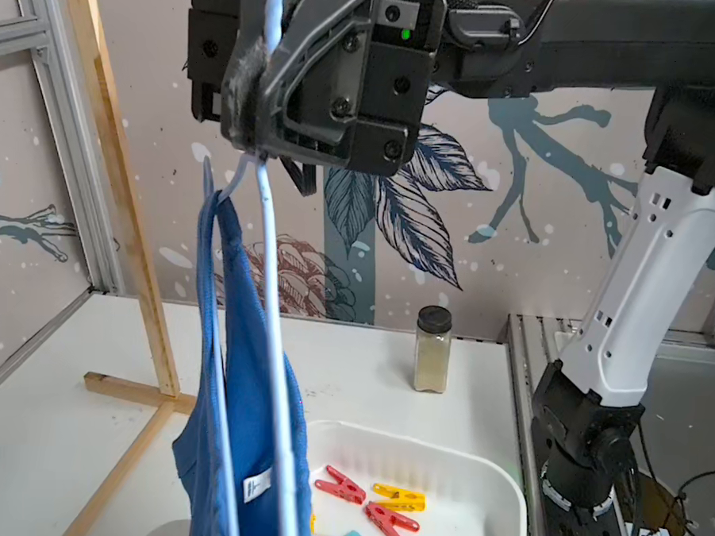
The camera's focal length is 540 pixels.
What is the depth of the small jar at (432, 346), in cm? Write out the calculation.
Real size ≈ 11.1 cm
Edges: (429, 392), (435, 305)
Apparent size = √((435 - 429)² + (392 - 305)²) = 87 px
Distance = focal length · real size / apparent size = 540 · 11.1 / 87 = 68.9 cm
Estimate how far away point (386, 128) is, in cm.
21.8
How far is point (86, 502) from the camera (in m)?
0.596
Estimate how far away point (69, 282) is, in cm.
97.8
